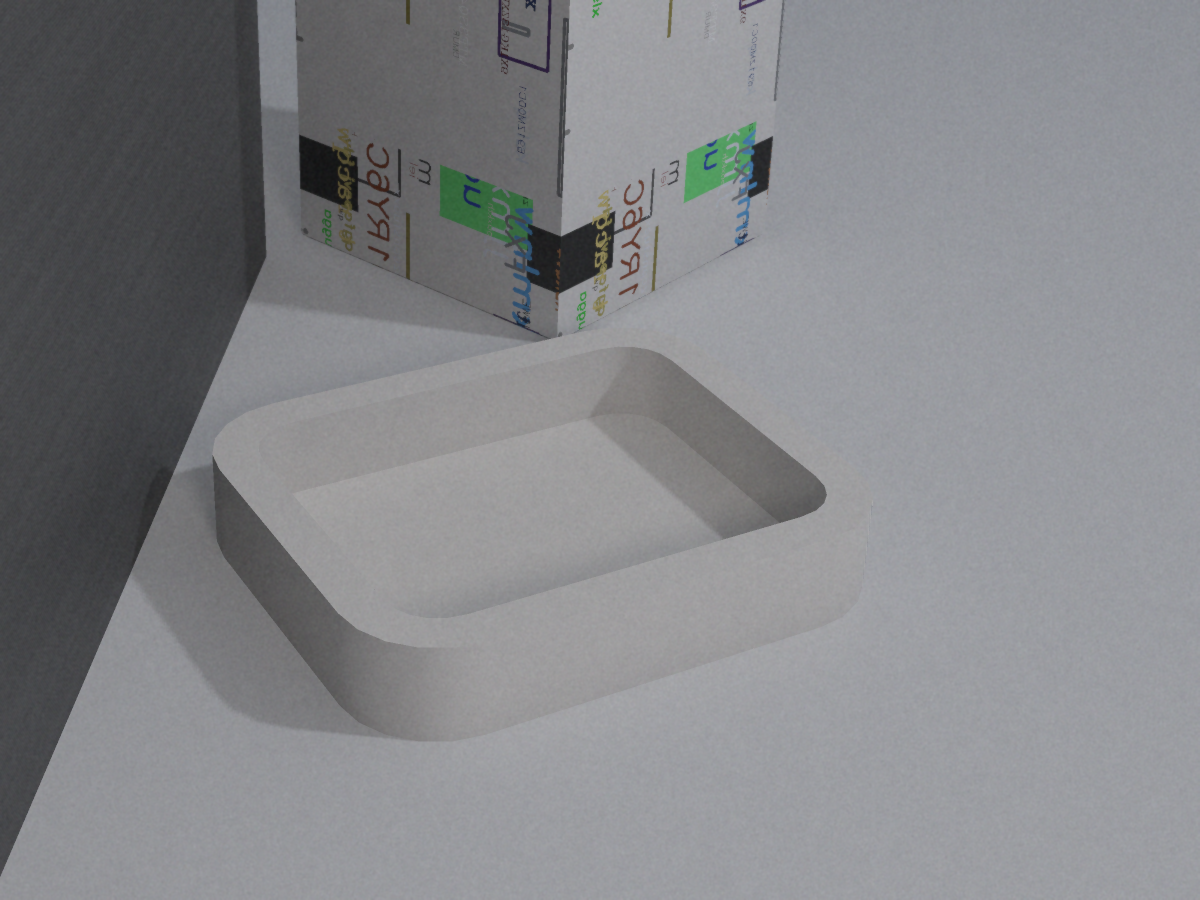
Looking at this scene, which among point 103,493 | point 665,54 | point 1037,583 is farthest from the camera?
point 665,54

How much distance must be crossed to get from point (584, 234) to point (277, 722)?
0.443 feet

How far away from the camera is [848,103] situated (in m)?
0.543

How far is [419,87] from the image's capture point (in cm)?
42.5

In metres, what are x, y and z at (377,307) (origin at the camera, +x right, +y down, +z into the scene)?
(-0.044, -0.028, 0.438)

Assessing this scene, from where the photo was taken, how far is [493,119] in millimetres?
416

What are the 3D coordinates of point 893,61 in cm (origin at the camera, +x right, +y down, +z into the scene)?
(7.5, -10.0, 57.0)

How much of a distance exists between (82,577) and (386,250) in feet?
0.465

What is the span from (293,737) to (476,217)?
0.461ft

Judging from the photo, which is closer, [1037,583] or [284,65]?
[1037,583]

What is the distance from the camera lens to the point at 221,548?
14.17 inches

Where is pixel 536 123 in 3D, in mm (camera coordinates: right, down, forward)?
(-12, -60, 409)

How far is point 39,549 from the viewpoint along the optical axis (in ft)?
0.985

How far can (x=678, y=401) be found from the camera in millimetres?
390

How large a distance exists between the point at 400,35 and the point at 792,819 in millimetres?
185

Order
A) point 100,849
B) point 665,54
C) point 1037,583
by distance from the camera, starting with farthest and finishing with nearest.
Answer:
point 665,54, point 1037,583, point 100,849

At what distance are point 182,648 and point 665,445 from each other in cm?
9.7

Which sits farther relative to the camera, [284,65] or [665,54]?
[284,65]

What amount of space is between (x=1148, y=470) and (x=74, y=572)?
0.625 ft

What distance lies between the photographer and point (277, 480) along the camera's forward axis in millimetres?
349

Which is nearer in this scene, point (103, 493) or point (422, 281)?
point (103, 493)

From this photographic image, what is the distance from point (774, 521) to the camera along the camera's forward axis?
0.370 meters

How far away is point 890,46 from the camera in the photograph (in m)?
0.580
